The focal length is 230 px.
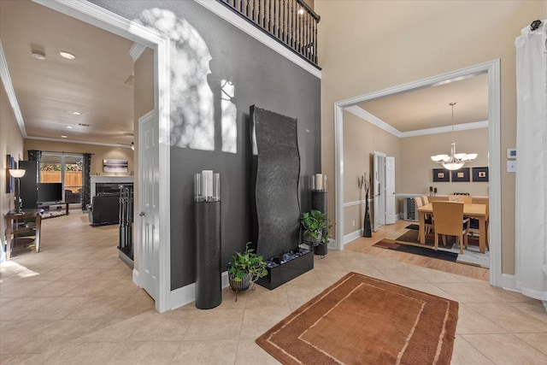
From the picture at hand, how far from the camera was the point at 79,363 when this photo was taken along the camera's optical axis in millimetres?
1549

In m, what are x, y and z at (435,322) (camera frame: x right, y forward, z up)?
(1.37, 1.99, -1.19)

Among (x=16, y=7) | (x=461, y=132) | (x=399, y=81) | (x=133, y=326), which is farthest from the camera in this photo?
(x=461, y=132)

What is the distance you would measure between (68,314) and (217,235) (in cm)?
155

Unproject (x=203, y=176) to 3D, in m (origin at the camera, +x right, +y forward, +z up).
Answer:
(-0.67, 2.25, 0.06)

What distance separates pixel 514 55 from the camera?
2574 mm

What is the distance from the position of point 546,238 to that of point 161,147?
3.74 metres

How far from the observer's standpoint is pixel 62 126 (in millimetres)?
7691

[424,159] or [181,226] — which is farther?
[424,159]

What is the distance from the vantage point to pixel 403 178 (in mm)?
7996

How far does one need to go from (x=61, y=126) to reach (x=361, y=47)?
9286 mm

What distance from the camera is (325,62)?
4266 mm

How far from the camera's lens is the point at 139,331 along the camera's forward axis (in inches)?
74.5

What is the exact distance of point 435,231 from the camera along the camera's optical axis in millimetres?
4172

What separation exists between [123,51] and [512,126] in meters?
4.98

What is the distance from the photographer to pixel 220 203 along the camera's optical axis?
230 cm

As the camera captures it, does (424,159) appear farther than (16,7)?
Yes

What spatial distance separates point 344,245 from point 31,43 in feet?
18.5

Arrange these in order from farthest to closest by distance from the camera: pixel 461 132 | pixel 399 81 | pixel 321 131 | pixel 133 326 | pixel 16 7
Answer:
pixel 461 132 > pixel 321 131 > pixel 399 81 > pixel 16 7 > pixel 133 326

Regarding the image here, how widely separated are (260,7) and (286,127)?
1692mm

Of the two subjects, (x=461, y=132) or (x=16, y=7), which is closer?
(x=16, y=7)

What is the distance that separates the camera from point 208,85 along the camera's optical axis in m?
2.55

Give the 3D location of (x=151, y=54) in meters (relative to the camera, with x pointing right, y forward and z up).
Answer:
(-1.34, 2.57, 1.41)
